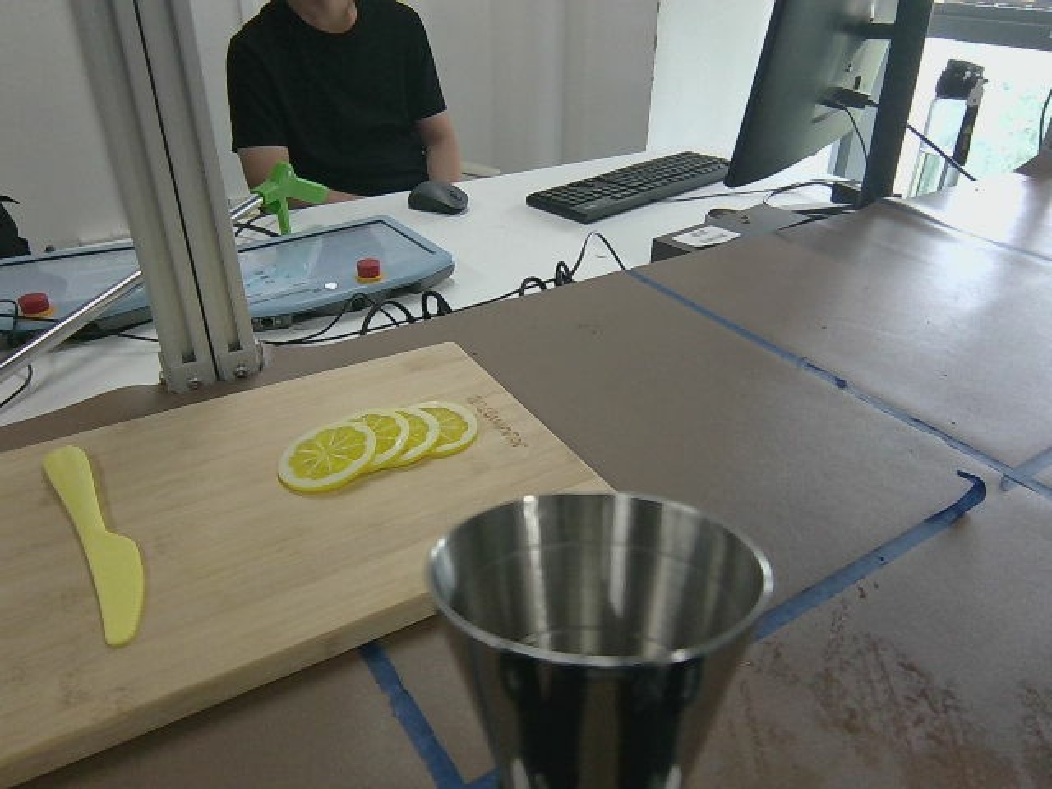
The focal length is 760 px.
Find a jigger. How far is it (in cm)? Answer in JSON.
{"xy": [600, 612], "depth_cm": 14.5}
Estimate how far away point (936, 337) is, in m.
0.644
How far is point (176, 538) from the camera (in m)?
0.400
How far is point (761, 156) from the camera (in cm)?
90.9
